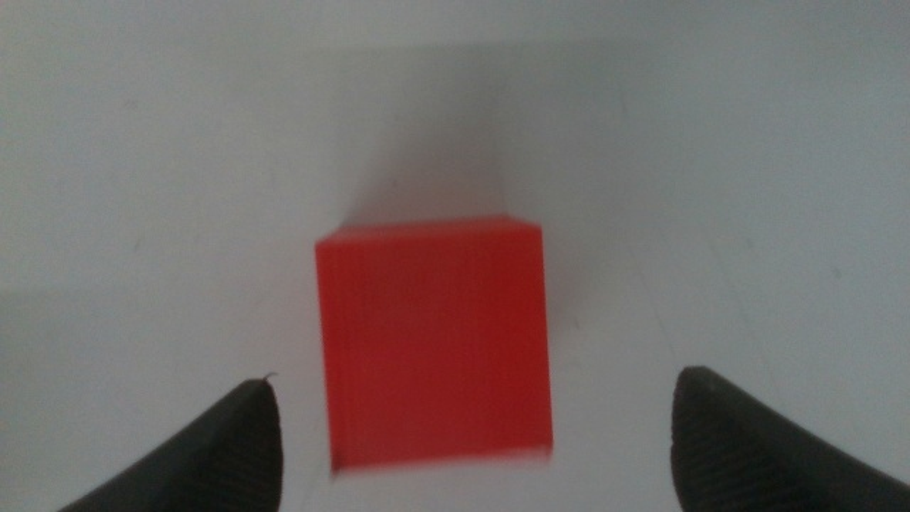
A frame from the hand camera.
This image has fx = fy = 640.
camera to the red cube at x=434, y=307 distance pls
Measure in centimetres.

14.5

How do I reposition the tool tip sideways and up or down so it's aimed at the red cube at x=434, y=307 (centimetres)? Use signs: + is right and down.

(-0.9, -0.6)

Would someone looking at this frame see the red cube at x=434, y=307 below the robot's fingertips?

no

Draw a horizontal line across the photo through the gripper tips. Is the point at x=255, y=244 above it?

yes

